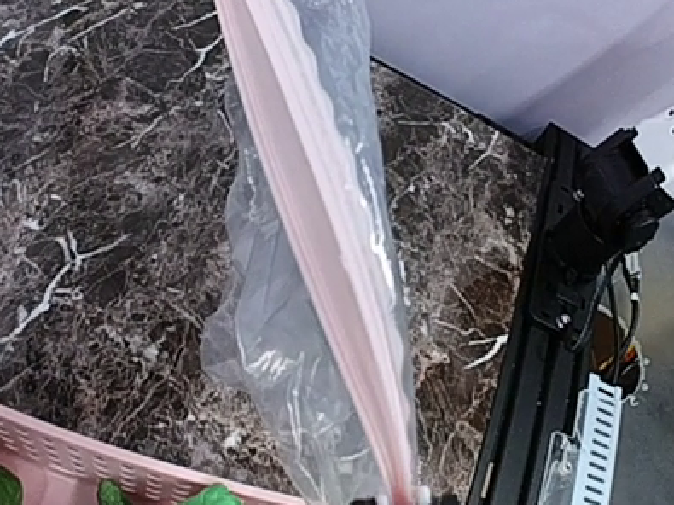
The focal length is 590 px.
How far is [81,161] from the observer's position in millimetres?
449

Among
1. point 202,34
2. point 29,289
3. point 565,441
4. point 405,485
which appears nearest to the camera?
point 405,485

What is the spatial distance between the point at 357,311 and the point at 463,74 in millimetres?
658

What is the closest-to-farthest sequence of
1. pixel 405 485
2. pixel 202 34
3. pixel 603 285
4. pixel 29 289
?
pixel 405 485 → pixel 29 289 → pixel 603 285 → pixel 202 34

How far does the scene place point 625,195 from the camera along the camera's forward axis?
0.438m

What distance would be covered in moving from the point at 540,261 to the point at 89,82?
1.508 ft

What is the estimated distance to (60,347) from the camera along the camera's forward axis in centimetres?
36.4

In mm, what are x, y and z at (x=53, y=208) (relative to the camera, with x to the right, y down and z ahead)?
(-221, -30, 419)

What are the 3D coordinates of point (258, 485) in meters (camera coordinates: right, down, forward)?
(-0.053, 0.151, 0.358)

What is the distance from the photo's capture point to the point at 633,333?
0.521 meters

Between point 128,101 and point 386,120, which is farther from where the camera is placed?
point 386,120

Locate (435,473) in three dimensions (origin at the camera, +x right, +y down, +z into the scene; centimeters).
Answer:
(6.8, 15.9, 39.7)

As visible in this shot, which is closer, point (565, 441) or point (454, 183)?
point (565, 441)

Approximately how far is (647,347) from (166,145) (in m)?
0.498

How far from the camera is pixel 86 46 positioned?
1.711ft

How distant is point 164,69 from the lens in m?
0.538

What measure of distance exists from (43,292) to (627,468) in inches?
19.11

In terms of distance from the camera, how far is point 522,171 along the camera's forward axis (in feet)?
2.036

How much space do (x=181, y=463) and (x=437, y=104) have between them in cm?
46.8

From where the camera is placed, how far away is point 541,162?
2.111 ft

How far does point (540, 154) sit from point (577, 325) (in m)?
0.244

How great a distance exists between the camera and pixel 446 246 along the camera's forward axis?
52.2cm

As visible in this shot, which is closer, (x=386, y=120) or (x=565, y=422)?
(x=565, y=422)
